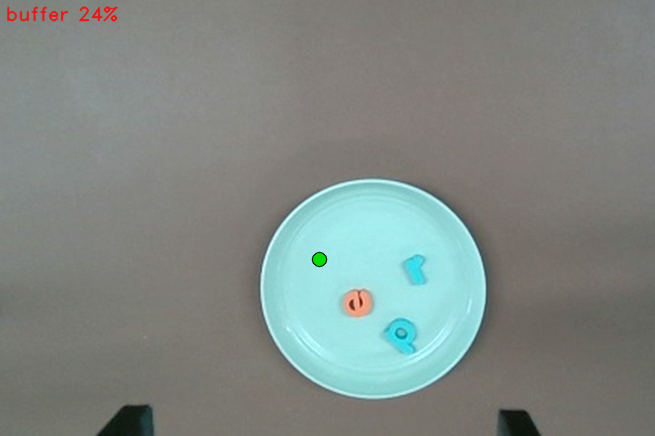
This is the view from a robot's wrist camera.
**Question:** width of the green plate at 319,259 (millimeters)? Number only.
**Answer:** 199

